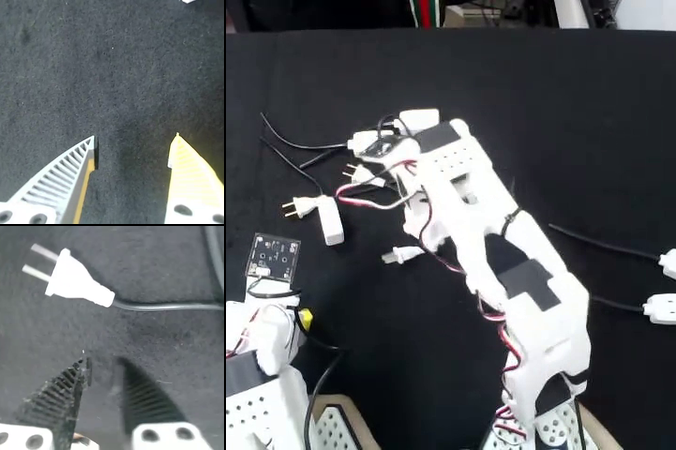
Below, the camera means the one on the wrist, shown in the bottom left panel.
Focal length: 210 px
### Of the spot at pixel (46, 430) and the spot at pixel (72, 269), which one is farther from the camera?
spot at pixel (72, 269)

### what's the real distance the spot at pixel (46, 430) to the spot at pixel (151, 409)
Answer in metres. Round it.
0.04

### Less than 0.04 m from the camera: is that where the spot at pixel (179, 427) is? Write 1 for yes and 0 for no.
0

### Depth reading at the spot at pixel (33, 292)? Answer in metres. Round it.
0.14

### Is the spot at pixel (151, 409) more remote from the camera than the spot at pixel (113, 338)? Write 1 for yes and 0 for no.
0

